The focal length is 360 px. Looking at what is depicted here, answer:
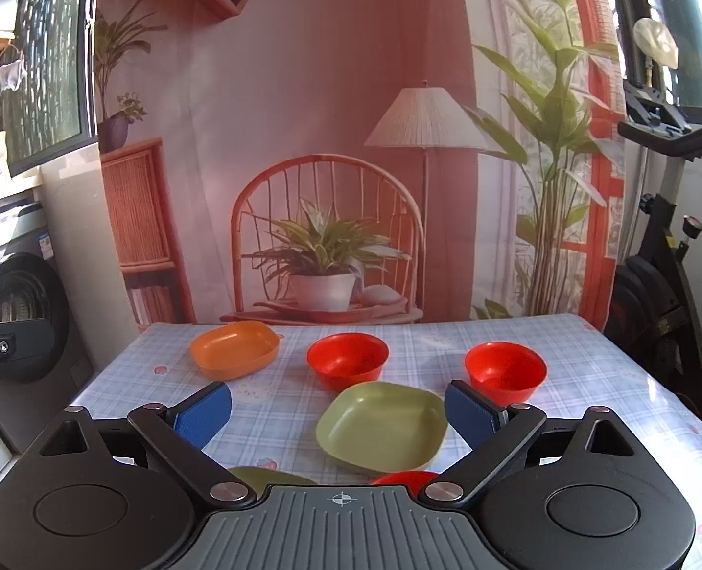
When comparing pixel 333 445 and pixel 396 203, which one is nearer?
pixel 333 445

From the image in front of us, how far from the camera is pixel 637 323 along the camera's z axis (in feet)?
2.410

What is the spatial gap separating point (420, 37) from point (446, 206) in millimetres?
351

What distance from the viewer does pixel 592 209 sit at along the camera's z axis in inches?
26.98

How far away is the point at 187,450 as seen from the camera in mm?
67

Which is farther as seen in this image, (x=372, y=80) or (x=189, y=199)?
(x=189, y=199)

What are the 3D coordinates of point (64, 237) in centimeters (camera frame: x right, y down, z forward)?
(-119.5, -21.3, 118.2)

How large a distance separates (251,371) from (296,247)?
0.305 metres

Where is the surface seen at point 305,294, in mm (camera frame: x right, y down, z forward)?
(-100, 21, 801)

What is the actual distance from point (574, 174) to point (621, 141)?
0.546ft

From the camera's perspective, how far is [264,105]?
2.131ft

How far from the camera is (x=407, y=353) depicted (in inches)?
23.36

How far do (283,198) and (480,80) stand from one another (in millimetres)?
467

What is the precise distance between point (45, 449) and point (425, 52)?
0.756 meters

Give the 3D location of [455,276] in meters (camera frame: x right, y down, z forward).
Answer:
(0.227, -0.020, 0.781)

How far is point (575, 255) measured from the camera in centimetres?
72.6

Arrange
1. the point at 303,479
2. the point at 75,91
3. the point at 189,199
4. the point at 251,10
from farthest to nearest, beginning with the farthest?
the point at 75,91, the point at 189,199, the point at 251,10, the point at 303,479

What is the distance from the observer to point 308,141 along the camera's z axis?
2.213ft

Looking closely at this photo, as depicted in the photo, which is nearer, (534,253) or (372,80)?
(372,80)

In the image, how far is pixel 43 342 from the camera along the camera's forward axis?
5.54 inches

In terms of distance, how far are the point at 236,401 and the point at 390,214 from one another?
45.9cm

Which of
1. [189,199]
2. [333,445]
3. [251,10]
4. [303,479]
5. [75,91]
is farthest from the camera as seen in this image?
[75,91]

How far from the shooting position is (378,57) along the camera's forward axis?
0.603 meters
